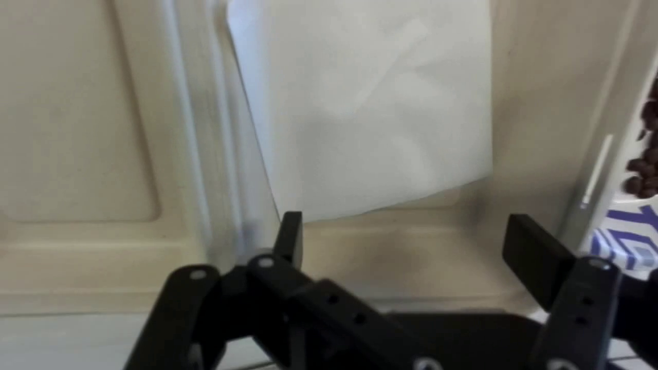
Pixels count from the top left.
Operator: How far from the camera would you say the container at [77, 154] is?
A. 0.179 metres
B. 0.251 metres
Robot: A
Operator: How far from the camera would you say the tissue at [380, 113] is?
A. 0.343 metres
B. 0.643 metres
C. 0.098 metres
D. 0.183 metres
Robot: D
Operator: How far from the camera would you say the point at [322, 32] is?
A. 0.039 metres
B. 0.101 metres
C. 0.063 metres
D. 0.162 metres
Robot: D
